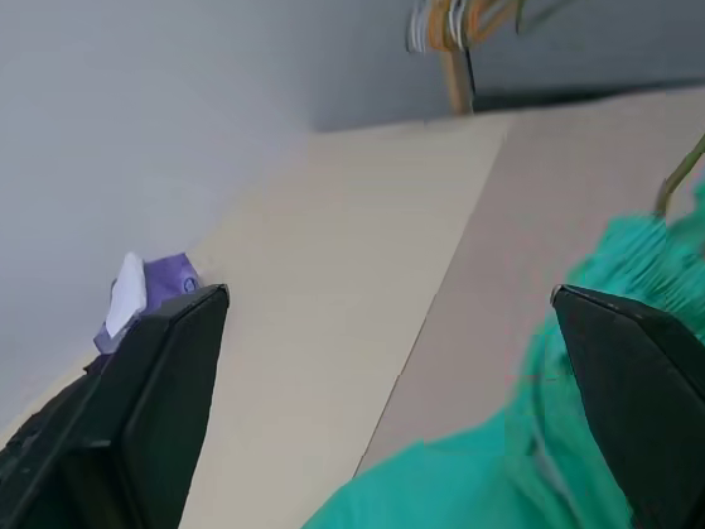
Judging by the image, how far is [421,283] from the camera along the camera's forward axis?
48.4cm

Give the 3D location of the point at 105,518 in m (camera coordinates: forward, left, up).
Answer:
(0.061, 0.032, -0.033)

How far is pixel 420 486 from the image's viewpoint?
0.982ft

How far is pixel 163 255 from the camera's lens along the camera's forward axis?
66.2cm

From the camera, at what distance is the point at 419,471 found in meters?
0.308

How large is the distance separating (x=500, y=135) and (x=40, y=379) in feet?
2.151

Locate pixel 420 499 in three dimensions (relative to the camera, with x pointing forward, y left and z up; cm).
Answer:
(29.3, -4.1, -14.1)

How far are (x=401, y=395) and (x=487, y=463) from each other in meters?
0.093

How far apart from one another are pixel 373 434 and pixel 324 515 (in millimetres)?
69

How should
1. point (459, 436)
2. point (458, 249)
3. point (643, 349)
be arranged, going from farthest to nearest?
point (458, 249) > point (459, 436) > point (643, 349)

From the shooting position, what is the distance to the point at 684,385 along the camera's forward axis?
0.069 metres

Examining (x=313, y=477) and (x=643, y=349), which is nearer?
(x=643, y=349)

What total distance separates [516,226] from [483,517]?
31.5cm

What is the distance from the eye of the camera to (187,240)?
699mm

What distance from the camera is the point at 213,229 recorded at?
73.5 centimetres

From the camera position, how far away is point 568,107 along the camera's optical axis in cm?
71.7
